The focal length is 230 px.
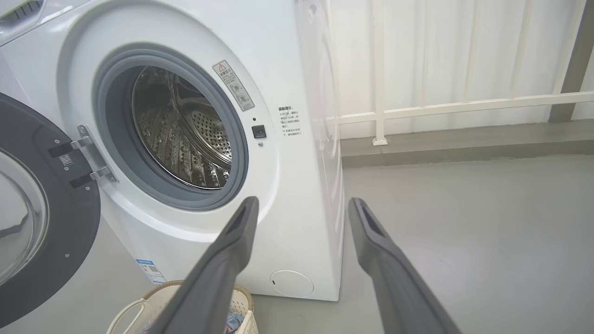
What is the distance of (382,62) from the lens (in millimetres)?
1063

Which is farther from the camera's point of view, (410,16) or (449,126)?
(449,126)

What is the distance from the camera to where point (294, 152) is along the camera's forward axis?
381 mm

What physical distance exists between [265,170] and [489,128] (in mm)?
1331

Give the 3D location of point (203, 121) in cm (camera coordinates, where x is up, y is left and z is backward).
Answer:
(22.6, 33.6, -83.1)

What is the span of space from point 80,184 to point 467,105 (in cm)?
147.1

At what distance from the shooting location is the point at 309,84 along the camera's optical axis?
334 mm

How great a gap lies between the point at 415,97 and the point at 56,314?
170.2 centimetres

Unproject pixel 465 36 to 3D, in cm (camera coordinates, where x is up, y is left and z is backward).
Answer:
(64.1, -73.5, -96.0)

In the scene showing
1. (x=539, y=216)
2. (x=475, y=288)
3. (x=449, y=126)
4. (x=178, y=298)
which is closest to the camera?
(x=178, y=298)

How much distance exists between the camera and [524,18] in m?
0.86

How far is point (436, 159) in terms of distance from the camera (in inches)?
43.60

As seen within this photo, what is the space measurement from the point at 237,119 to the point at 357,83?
37.27 inches

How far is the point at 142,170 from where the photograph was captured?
0.55 metres

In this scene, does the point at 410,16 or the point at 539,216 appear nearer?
the point at 539,216

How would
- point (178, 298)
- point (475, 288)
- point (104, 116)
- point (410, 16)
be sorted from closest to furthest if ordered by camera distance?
point (178, 298) < point (104, 116) < point (475, 288) < point (410, 16)

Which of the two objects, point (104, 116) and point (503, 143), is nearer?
point (104, 116)

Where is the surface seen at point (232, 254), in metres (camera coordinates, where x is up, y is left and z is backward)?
(-0.024, 0.022, -0.078)

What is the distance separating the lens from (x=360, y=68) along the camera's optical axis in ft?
3.67

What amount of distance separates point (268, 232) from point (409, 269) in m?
0.44

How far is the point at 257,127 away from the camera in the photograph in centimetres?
39.2

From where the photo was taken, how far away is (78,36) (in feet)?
1.24

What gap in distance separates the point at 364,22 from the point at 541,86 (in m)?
0.85
